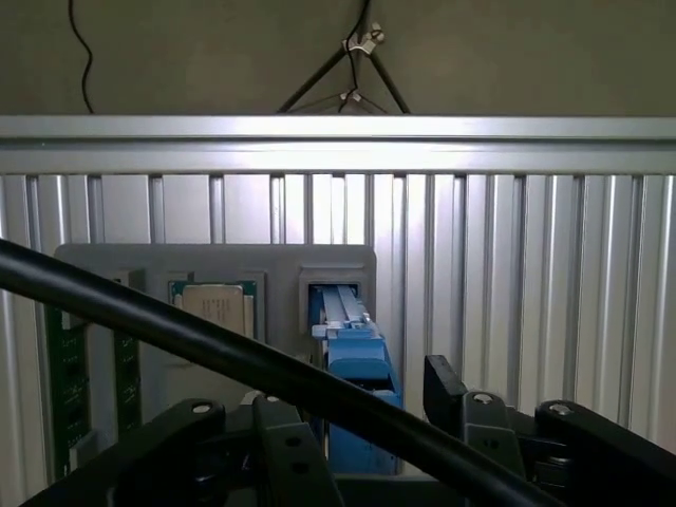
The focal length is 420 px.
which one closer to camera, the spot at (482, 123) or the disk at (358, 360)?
It's the disk at (358, 360).
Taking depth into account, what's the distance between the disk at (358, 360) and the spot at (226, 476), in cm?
Close to 4.2cm.
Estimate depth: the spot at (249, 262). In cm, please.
The camera is 26.3cm from the spot at (249, 262).
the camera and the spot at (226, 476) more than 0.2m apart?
No.
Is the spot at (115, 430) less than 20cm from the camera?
No.
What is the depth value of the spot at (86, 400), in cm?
Its depth is about 26.0cm.
